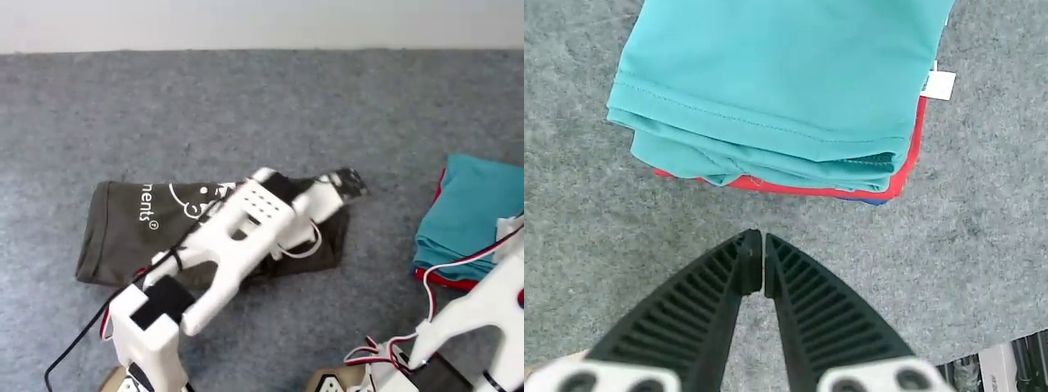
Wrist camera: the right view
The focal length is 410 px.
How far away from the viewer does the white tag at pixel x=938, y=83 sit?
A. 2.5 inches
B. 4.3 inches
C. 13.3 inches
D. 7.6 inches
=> D.
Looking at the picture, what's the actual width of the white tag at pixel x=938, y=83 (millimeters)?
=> 12 millimeters.
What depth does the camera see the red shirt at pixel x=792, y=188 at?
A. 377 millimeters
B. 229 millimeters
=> B.
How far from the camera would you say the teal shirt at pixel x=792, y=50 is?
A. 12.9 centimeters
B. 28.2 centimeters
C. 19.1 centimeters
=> C.
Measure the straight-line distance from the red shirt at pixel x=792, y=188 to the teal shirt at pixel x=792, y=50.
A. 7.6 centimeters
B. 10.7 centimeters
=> A.
